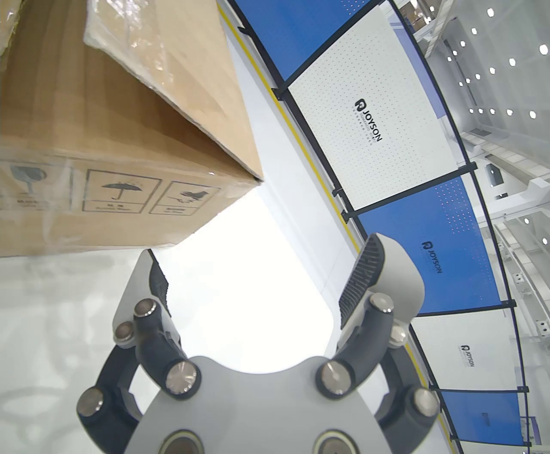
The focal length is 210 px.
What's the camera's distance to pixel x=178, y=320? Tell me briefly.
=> Approximately 0.24 m.
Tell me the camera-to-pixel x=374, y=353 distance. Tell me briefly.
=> The depth is 0.06 m.
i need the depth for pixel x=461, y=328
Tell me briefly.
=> About 2.17 m from the camera.
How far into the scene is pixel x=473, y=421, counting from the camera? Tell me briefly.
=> The depth is 2.48 m.
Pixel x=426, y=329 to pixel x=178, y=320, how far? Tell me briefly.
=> The distance is about 3.19 m.
